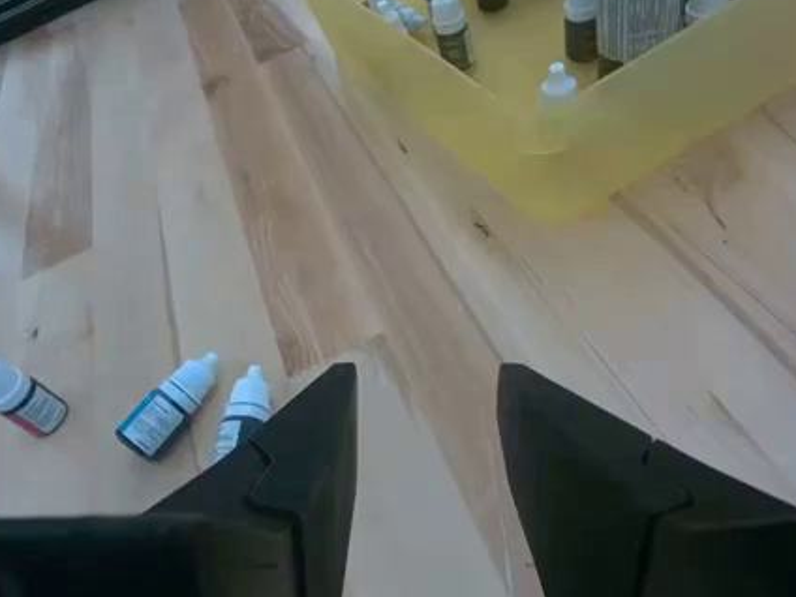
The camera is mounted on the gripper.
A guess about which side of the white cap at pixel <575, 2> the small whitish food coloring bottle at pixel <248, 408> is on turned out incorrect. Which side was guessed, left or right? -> right
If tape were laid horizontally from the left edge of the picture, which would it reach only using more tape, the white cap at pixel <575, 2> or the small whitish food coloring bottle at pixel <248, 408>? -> the white cap
